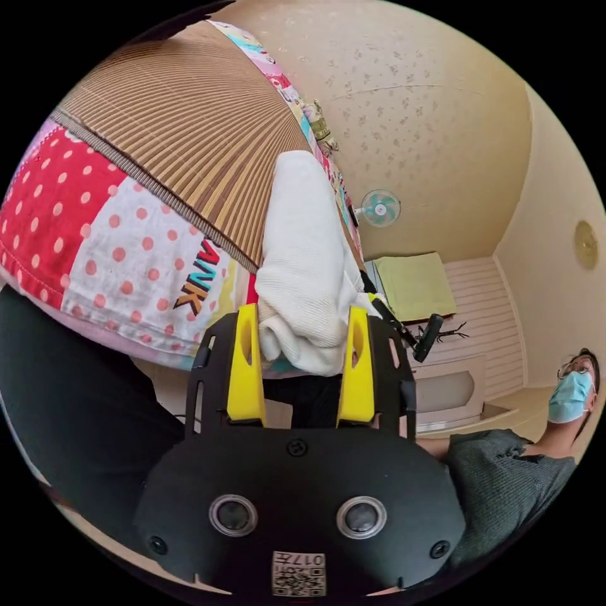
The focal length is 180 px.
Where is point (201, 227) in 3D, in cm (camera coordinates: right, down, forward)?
(-9.9, -7.8, 14.0)

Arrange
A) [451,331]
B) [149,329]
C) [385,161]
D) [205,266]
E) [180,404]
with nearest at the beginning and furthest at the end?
[149,329] < [205,266] < [180,404] < [385,161] < [451,331]

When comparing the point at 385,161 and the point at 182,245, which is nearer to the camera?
the point at 182,245

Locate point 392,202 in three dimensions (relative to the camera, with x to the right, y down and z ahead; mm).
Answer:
(856, -1062, 1457)

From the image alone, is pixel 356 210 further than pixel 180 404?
Yes

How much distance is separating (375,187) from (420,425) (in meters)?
3.184

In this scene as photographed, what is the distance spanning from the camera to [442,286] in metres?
2.215

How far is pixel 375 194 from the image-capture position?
148.5 centimetres

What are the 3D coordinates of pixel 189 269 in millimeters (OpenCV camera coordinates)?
(-101, -35, 131)

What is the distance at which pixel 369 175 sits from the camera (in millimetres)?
1480

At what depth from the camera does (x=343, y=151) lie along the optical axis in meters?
1.272

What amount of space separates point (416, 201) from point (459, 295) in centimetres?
174.0

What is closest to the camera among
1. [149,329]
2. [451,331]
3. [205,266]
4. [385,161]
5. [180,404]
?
[149,329]

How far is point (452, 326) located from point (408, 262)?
4.032ft

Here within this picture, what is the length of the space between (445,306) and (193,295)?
292.4cm

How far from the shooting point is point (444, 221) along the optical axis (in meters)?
1.856

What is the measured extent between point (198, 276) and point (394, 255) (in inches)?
119.79

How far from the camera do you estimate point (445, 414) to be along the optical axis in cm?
184.0

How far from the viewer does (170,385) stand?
59.9cm

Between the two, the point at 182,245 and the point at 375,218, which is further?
the point at 375,218

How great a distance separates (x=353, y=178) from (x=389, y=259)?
1.447 m

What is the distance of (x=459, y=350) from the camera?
2045mm

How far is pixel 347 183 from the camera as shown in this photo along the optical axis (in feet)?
5.258
